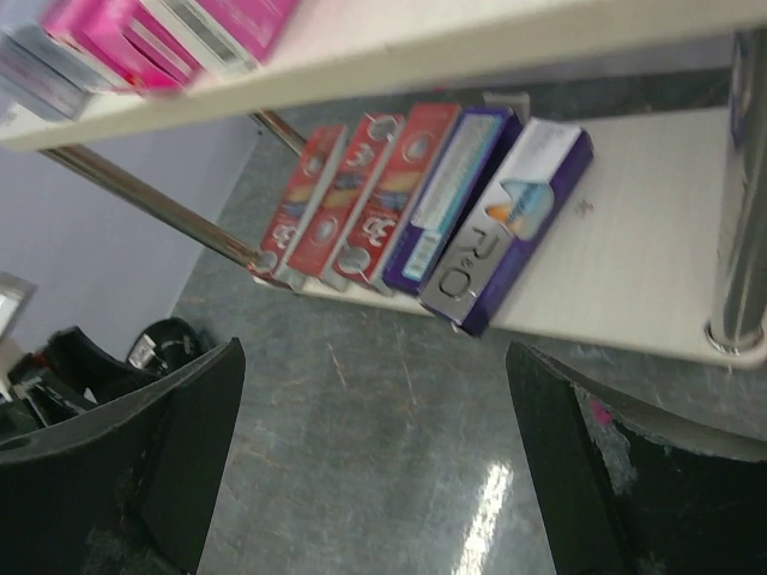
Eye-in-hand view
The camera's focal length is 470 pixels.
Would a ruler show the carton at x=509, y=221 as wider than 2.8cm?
Yes.

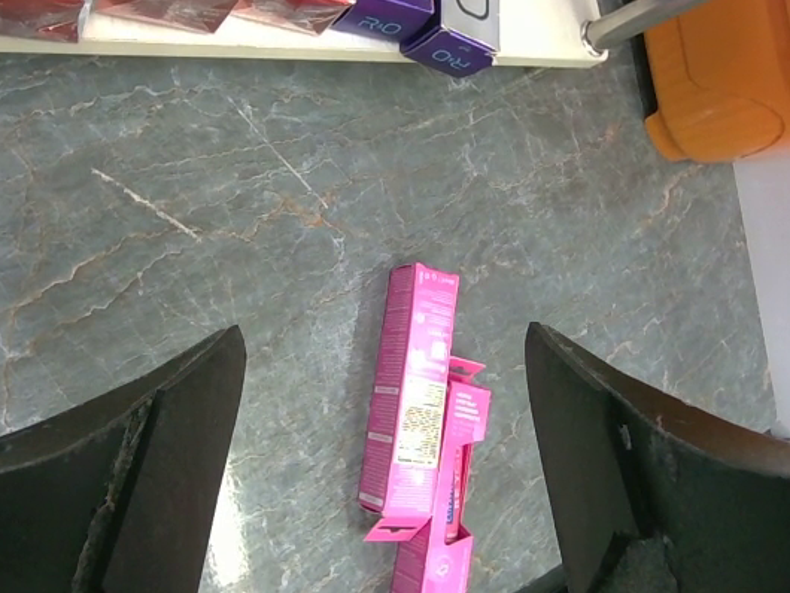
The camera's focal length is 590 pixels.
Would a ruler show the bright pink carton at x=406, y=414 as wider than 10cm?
No.

